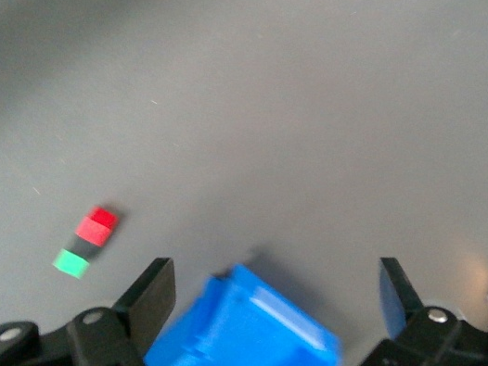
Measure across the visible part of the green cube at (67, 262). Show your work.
Real size ≈ 4.7 cm
Opposite edges: (57, 257), (84, 271)
Size in the image = √((84 - 57)² + (271 - 257)²) = 30 px
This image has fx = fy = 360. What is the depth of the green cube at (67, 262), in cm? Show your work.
Distance from the camera = focal length · real size / size in the image = 360 · 4.7 / 30 = 56.4 cm
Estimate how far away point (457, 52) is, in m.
0.54
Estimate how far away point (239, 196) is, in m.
0.58
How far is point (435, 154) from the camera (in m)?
0.59
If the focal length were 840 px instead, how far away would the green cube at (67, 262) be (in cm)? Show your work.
Distance from the camera = focal length · real size / size in the image = 840 · 4.7 / 30 = 131.6 cm
